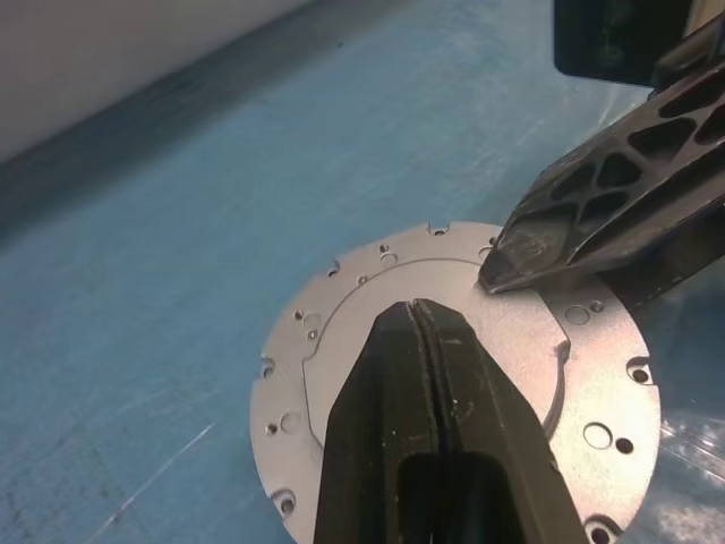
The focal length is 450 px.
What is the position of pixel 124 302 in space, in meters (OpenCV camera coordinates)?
(-0.109, 0.012, 0.201)

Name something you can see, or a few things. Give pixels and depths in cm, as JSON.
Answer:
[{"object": "lid", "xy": [510, 334], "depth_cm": 10.2}]

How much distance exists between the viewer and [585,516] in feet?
0.27

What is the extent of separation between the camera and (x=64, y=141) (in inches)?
13.34

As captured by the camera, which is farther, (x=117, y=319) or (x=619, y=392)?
(x=117, y=319)

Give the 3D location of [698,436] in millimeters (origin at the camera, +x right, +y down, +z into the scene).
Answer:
(89, 43, 117)

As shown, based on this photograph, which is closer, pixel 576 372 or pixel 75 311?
pixel 576 372

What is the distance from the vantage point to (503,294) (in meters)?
0.11

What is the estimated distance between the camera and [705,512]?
10.7cm

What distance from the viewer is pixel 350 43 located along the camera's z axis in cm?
35.1

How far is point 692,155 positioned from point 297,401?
102 mm

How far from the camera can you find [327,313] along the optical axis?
0.401 ft

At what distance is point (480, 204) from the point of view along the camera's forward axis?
0.20 meters

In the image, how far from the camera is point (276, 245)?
0.20 m

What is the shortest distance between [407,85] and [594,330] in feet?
0.75

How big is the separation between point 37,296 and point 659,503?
263 mm

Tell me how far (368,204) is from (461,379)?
153 mm
